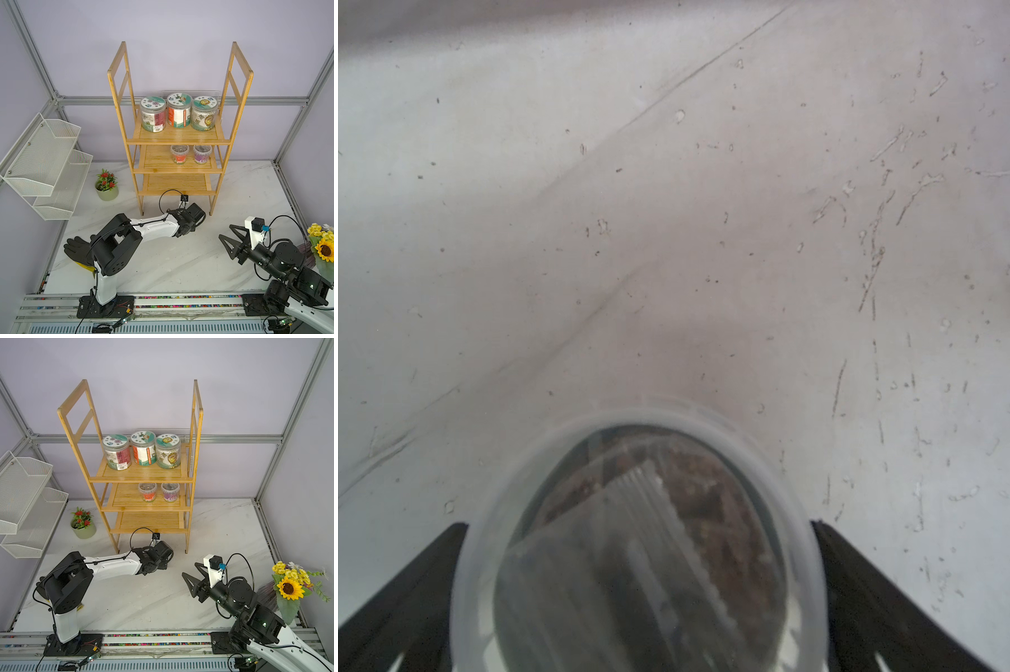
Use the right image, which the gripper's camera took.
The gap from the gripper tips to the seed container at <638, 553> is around 2.4 centimetres.
